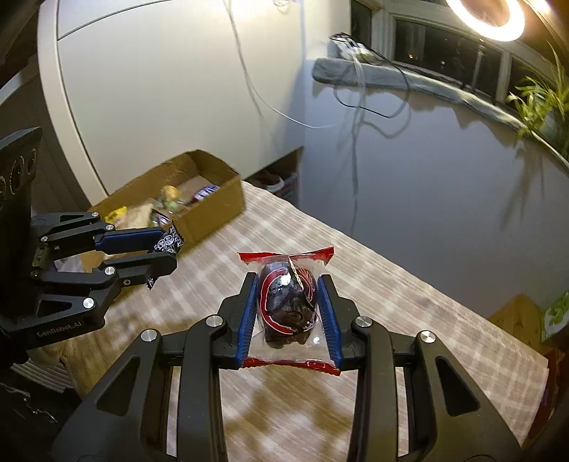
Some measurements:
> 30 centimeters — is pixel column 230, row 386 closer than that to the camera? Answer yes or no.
Yes
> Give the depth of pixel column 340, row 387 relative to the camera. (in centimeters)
15.6 centimeters
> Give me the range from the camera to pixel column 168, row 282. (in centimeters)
24.1 centimeters
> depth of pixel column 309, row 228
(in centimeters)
29.5 centimeters
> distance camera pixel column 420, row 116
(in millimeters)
413 millimeters
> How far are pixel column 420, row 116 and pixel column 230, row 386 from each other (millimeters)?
618 millimeters
